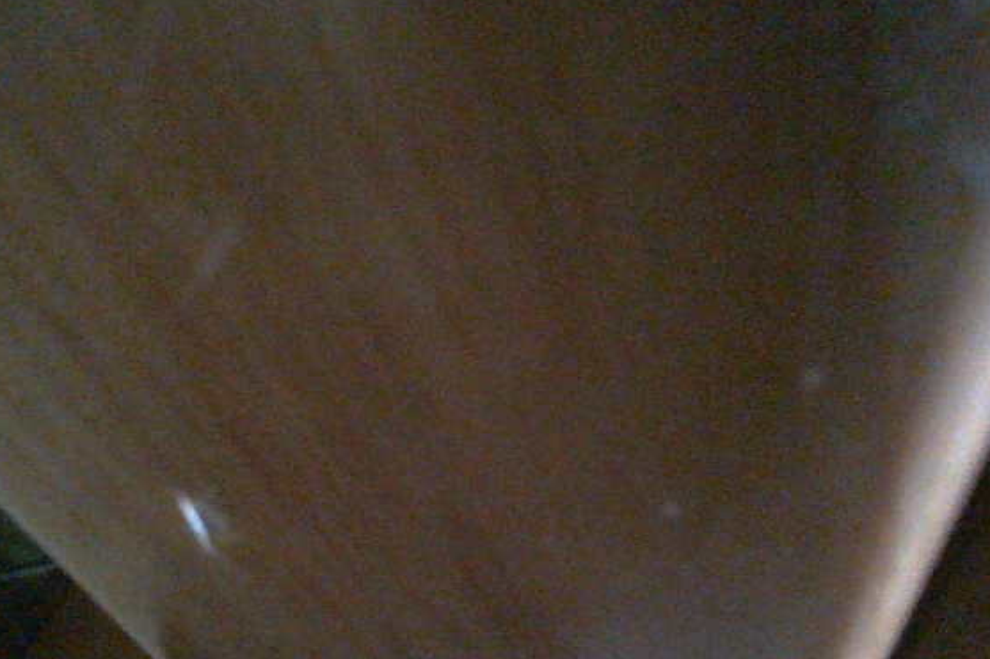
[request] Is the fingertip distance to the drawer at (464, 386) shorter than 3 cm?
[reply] Nope.
